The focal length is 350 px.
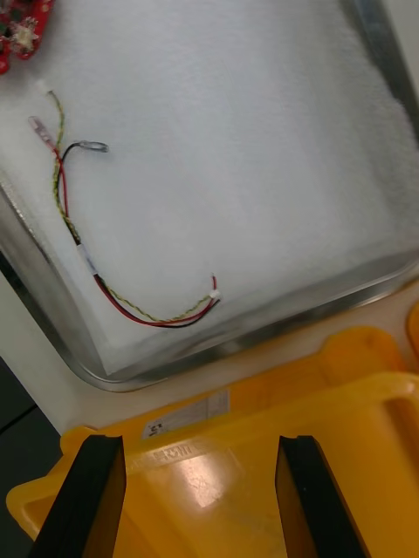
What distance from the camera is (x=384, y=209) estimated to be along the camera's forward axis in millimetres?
197

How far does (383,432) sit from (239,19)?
285mm

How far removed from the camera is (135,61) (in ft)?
0.65

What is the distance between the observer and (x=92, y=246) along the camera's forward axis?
0.24 m

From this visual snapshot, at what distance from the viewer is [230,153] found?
20.4 cm

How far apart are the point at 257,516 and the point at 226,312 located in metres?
0.20

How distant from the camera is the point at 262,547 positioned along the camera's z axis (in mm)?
312

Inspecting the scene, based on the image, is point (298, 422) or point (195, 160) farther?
point (195, 160)

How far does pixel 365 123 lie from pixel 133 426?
0.853 ft

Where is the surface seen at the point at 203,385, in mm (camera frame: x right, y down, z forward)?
(1, 83, 266)

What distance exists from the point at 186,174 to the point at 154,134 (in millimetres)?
30

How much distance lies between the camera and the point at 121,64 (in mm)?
199

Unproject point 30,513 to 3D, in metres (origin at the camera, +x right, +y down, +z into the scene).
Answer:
(-0.128, 0.175, 0.254)

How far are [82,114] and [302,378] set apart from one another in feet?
0.69

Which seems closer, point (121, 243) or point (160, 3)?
point (160, 3)

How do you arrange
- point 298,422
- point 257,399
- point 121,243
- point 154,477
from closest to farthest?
point 298,422, point 257,399, point 121,243, point 154,477

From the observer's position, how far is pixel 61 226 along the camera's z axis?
0.788 ft

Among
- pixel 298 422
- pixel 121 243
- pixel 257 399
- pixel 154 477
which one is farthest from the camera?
pixel 154 477

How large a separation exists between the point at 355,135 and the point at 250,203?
0.07m

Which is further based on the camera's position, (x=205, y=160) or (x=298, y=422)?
(x=205, y=160)

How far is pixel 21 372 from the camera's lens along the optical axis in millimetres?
304

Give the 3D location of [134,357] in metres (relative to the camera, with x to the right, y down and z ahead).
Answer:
(-0.049, 0.057, 0.252)

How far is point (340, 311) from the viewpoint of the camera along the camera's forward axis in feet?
0.65
